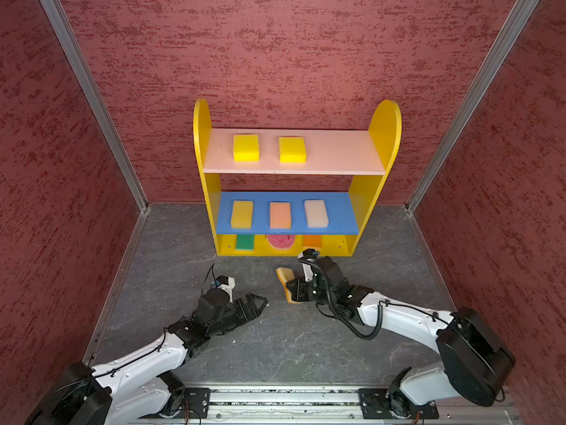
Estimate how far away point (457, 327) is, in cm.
48.7
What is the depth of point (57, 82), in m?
0.77
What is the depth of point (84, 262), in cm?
87.6
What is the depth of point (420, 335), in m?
0.52
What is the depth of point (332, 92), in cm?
88.9
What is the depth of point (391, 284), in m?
1.00
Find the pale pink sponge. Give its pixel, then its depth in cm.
(316, 212), 99.1 cm
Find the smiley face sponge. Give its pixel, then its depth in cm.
(278, 242), 104.8 cm
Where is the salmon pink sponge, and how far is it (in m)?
(280, 212), 0.983 m
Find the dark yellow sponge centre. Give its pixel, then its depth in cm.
(242, 216), 98.0 cm
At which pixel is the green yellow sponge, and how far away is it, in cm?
(244, 242), 107.1 cm
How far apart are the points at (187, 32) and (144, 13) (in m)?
0.11
